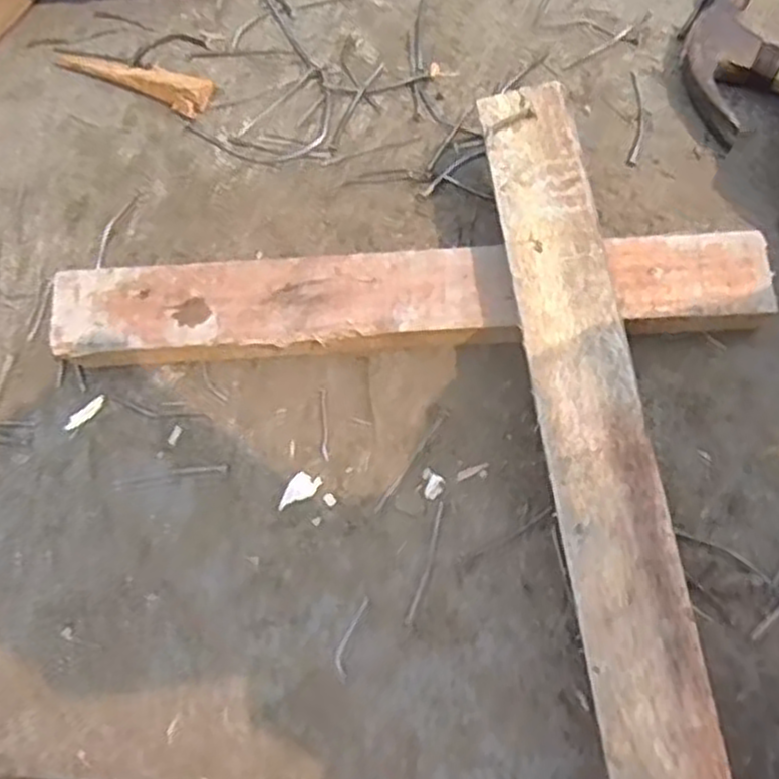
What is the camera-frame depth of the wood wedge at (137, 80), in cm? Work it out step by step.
Edges: (56, 62), (212, 98)
Real size across the line of sight ≈ 12.0 cm
Size in pixels = sqrt((212 - 56)^2 + (98 - 62)^2) = 160 px
Focal length ≈ 790 px
Distance from the camera = focal length * real size / size in pixels = 790 * 12.0 / 160 = 59.2 cm
